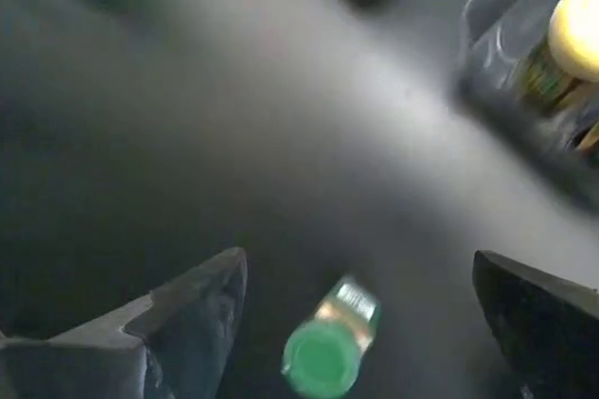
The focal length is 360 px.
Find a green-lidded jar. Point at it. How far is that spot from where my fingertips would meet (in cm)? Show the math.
Where the fingertips would meet: pixel (362, 263), depth ≈ 10.9 cm
Green-lidded jar: pixel (329, 343), depth ≈ 20.5 cm
Ahead = object depth − fingertip depth = 20.5 − 10.9 = 9.6 cm
Right of the fingertips ≈ -0.9 cm
Down from the fingertips ≈ 6.2 cm
Straight-line distance = √(ahead² + right² + down²) = √(9.6² + (-0.9)² + 6.2²) = 11.5 cm
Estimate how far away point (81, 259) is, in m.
0.386
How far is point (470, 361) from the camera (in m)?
0.290
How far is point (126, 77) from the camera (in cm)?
37.5
